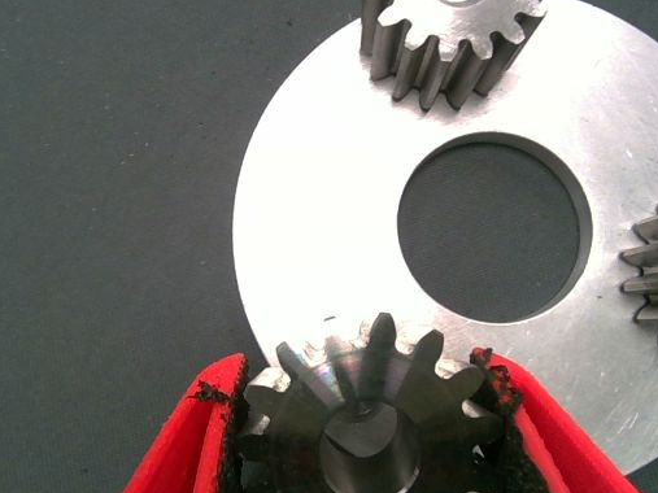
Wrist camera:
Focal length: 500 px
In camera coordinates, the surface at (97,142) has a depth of 5.5 inches.
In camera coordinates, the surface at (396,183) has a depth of 5.3 inches.
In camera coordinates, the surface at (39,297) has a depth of 5.2 inches.
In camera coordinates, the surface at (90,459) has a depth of 5.0 inches.
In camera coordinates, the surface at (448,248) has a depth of 5.5 inches.
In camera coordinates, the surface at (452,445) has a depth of 3.1 inches.
